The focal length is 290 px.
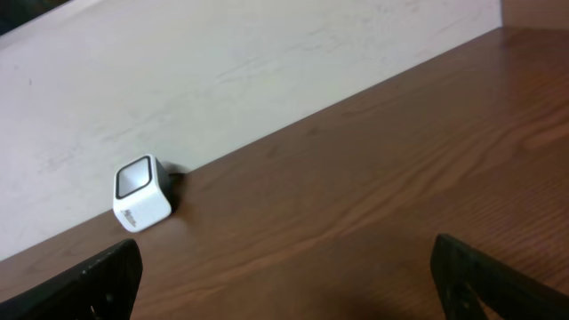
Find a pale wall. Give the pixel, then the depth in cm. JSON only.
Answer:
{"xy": [222, 72], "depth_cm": 54.6}

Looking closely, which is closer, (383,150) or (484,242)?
(484,242)

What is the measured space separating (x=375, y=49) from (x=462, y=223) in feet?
1.346

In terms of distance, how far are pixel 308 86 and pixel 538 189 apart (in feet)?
1.337

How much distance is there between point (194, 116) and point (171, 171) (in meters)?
0.136

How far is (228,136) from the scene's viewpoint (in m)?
0.607

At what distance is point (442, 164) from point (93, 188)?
65.7 centimetres

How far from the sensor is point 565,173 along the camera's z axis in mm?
267

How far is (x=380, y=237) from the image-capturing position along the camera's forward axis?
0.960 ft

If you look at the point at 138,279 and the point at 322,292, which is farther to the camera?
the point at 322,292

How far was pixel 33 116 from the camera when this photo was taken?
531mm

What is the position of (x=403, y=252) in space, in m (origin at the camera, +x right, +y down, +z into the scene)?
(0.113, 0.088, 0.268)

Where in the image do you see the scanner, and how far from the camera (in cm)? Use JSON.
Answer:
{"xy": [140, 193], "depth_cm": 47.9}

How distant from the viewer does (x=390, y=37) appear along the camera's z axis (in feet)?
1.847

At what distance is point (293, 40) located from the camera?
538mm

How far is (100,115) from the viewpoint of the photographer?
548 millimetres

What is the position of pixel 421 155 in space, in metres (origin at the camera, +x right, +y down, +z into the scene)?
(0.180, -0.005, 0.369)

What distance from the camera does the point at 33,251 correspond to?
0.626m
